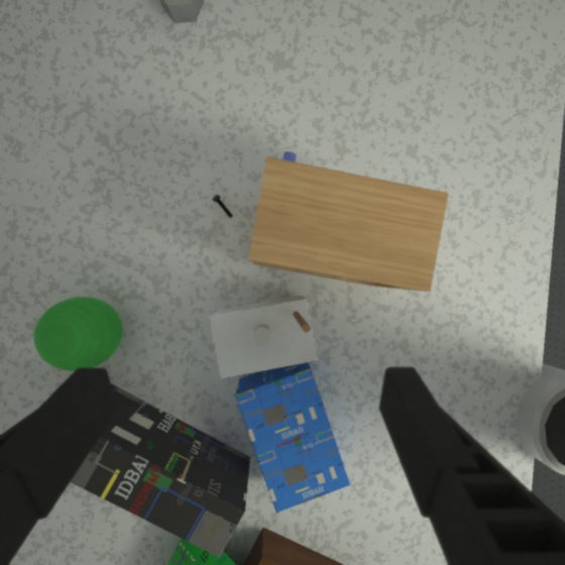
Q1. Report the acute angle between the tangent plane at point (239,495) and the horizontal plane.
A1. ~90°

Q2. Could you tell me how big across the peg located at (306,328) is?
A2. ~0.5 cm

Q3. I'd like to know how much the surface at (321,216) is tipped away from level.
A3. ~0°

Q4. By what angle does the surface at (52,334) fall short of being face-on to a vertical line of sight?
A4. ~10°

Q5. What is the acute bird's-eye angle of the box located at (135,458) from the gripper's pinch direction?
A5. ~30°

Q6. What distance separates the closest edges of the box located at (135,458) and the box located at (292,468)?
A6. ~1.4 cm

